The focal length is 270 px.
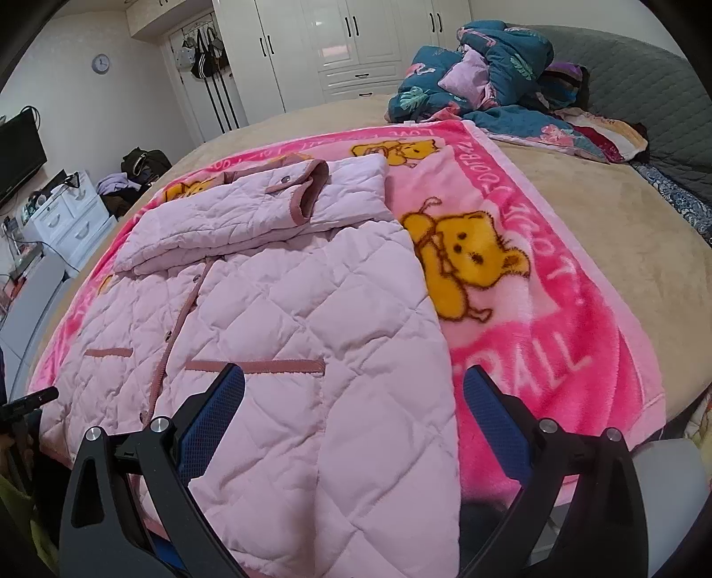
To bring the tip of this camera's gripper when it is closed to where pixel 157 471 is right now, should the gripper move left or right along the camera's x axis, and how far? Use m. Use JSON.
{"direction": "left", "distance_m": 0.051}

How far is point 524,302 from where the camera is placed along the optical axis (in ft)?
0.709

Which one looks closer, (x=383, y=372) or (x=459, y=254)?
(x=383, y=372)

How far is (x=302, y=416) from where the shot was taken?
0.576 feet

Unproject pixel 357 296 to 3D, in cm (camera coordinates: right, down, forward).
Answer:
(0.3, 0.4, 24.6)

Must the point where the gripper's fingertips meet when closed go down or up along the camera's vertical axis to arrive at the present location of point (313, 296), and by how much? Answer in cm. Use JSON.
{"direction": "up", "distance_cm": 3.3}

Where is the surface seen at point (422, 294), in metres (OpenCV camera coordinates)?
(0.061, 0.002, 0.237)

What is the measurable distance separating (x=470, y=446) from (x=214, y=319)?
267 mm

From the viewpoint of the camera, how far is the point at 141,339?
0.260 meters

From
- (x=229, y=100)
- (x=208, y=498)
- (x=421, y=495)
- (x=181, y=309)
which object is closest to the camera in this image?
(x=421, y=495)

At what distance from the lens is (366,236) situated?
307 millimetres

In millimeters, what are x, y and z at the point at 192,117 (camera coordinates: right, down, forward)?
(-2088, -2252, 2519)

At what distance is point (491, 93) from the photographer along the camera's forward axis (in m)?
0.689

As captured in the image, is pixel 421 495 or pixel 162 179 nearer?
pixel 421 495

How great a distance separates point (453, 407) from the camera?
0.515 ft

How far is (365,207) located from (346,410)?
0.250 metres

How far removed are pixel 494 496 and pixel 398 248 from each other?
0.248 meters

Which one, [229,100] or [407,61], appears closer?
[407,61]

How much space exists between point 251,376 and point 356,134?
748mm

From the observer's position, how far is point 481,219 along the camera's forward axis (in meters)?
0.330

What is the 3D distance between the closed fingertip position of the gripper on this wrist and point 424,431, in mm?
64

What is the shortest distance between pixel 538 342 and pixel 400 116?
87.1cm

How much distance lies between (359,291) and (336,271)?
0.040 m

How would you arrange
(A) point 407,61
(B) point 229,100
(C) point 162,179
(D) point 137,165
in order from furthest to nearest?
1. (B) point 229,100
2. (A) point 407,61
3. (D) point 137,165
4. (C) point 162,179

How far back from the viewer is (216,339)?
0.244 meters

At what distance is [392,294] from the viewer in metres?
0.239

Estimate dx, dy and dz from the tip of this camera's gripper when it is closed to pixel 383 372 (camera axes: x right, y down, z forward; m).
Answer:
(0.020, 0.021, 0.058)
